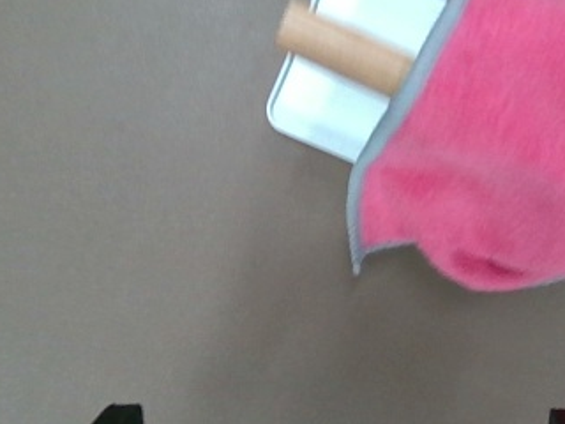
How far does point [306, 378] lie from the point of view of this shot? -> ~33.7 cm
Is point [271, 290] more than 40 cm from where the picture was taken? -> No
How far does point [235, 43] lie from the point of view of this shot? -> ~31.2 cm
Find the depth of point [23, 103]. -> ~31.9 cm
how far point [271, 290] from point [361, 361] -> ~5.6 cm
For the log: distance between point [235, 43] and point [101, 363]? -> ~16.0 cm
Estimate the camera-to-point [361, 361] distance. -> ~33.5 cm
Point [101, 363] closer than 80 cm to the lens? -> Yes
